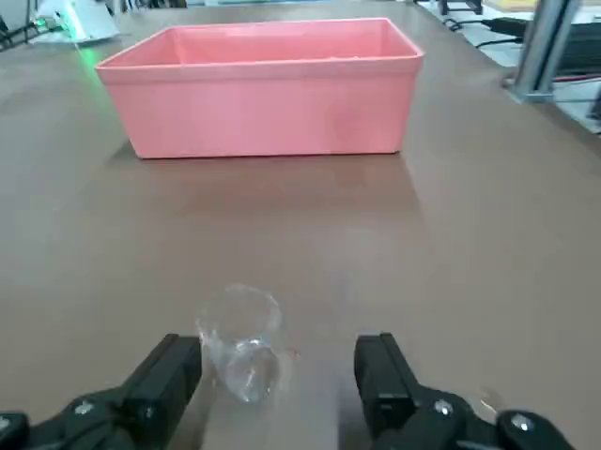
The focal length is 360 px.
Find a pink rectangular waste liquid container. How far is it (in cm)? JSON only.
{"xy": [264, 89], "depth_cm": 35.4}
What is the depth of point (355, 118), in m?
0.37
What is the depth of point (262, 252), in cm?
28.3
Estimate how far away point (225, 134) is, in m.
0.39
